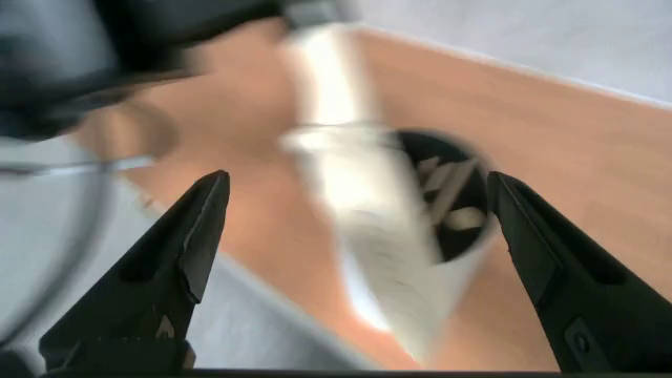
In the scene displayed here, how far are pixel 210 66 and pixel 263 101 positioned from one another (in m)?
0.238

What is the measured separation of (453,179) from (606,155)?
44.4 cm

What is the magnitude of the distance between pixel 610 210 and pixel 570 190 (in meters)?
0.059

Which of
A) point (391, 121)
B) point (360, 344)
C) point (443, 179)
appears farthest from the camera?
point (391, 121)

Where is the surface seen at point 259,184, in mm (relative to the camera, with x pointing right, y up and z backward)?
(-134, 11, -633)

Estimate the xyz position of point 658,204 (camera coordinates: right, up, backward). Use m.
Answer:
(0.491, -0.020, -0.509)

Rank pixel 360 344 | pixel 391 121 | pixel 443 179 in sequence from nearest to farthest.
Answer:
pixel 443 179 < pixel 360 344 < pixel 391 121

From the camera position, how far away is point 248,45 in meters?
0.940

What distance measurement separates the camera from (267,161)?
665 mm

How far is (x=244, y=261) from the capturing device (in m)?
0.539

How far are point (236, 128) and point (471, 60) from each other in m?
0.530

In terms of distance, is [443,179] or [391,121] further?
[391,121]

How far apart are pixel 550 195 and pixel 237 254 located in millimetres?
507

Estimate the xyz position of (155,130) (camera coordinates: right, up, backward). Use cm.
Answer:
(-39.9, 13.5, -77.1)

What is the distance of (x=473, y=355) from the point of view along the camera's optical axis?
422 millimetres

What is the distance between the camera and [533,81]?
2.230ft

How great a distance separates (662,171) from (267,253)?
0.643 m

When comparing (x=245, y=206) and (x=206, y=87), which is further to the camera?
(x=206, y=87)

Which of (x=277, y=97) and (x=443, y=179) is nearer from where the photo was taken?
(x=443, y=179)

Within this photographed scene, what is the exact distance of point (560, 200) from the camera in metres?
0.534

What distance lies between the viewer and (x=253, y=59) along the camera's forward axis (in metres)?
0.892

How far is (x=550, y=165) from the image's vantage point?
57.4 cm

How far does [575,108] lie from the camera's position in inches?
24.93
